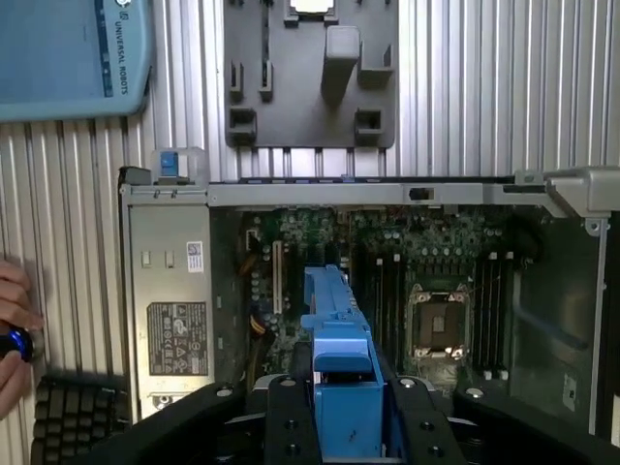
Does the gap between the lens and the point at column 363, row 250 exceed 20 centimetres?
Yep.

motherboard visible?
Yep.

